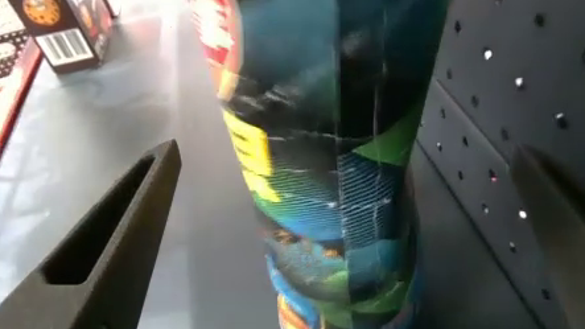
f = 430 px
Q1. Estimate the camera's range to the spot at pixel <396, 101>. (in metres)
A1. I'd say 0.084 metres.

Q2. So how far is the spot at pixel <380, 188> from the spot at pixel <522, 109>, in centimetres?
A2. Estimated: 10.2 centimetres.

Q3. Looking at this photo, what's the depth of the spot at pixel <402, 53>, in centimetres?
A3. Maybe 7.7 centimetres.

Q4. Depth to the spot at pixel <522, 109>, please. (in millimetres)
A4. 168 millimetres.

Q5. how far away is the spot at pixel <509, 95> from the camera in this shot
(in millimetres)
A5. That's 176 millimetres.

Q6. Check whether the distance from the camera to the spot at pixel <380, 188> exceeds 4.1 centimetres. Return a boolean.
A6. true

